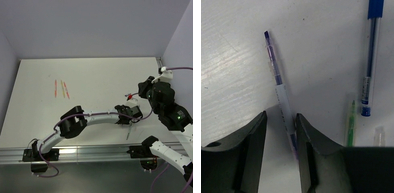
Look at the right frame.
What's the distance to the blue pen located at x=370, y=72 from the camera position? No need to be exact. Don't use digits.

Fourteen centimetres.

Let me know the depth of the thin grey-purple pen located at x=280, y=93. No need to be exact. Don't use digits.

Fifteen centimetres.

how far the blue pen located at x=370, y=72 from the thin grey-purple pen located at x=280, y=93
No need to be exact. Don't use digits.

Eight centimetres.

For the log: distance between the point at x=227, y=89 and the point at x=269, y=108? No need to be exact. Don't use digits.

Four centimetres.

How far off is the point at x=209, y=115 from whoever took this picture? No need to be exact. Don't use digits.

Fifteen centimetres.

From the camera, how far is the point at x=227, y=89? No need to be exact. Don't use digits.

Fourteen centimetres.

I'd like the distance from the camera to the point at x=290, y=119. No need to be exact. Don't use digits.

Fifteen centimetres.

